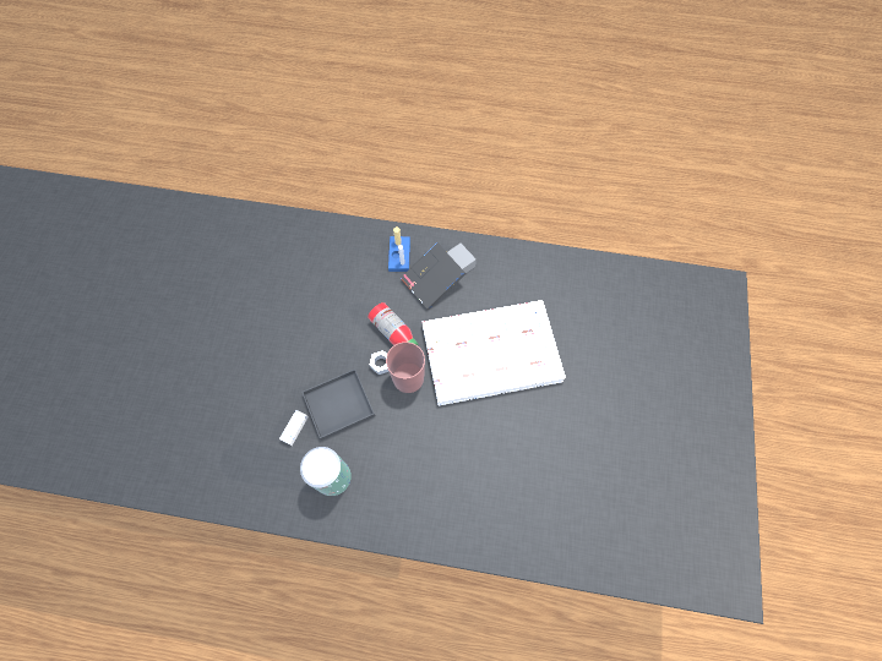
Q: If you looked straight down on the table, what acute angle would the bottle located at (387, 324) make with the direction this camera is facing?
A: 42 deg
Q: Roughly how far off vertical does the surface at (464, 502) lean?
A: 90 deg
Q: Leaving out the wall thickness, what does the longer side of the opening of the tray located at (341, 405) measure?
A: 11cm
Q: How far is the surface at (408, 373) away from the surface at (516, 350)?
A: 22cm
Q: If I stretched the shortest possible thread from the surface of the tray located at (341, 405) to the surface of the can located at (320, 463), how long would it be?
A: 4cm
